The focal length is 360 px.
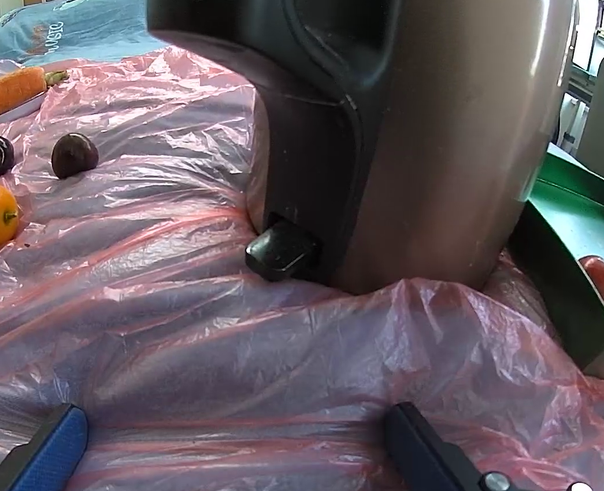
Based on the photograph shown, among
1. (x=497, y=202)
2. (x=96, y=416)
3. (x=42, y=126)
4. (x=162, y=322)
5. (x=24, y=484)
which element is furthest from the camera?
(x=42, y=126)

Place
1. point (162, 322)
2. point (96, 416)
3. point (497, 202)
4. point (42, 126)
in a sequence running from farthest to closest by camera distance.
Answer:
point (42, 126)
point (497, 202)
point (162, 322)
point (96, 416)

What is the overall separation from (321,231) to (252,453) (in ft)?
0.257

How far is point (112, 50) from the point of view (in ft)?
1.994

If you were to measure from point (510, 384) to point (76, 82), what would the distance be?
48.4cm

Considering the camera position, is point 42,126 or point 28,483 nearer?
point 28,483

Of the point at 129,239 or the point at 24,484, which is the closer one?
the point at 24,484

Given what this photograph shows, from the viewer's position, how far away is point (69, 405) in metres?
0.073

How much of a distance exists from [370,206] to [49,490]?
5.06 inches

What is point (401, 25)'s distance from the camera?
85 millimetres

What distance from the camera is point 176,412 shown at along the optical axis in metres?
0.080

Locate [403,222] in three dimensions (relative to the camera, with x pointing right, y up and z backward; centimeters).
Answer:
(3.6, 0.9, -12.3)

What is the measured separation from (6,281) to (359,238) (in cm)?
14.2

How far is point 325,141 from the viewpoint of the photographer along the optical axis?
0.108m

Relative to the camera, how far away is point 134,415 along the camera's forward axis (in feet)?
0.254

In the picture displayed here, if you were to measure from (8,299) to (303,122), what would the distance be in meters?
0.125

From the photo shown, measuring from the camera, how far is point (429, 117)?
0.101 metres

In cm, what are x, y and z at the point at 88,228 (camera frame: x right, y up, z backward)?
(-9.3, 1.1, -13.6)

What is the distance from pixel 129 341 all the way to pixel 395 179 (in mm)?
99

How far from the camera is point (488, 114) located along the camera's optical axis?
99 mm

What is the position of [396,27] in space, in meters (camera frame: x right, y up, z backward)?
(0.029, 0.062, -0.085)

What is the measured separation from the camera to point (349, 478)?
2.94 inches

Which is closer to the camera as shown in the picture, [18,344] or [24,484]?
[24,484]
